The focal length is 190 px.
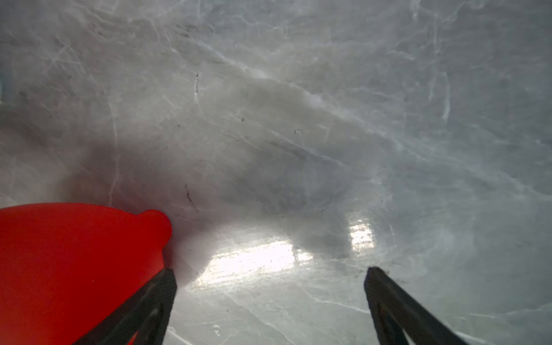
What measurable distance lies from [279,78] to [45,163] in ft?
0.661

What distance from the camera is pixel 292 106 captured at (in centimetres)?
13.1

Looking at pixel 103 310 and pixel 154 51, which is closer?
pixel 103 310

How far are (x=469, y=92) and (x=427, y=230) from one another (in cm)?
8.3

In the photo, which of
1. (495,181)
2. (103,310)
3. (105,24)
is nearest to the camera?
(103,310)

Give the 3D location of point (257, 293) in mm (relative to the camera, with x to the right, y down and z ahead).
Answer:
(-9, 88, 146)

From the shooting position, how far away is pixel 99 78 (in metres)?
0.148

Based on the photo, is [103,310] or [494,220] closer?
[103,310]

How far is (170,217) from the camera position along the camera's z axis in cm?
15.0

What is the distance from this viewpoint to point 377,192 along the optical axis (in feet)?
0.423

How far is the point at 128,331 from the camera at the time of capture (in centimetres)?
6.6

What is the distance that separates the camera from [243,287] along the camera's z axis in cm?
14.7

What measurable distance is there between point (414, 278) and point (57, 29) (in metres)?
0.312

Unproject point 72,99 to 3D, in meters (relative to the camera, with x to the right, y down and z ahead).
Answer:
(-0.155, -0.050, 0.152)

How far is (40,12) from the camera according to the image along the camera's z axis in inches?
5.88

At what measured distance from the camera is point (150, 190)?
0.150 m

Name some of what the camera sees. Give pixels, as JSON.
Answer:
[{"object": "bank", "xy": [75, 263]}]

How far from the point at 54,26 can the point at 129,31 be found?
0.064m
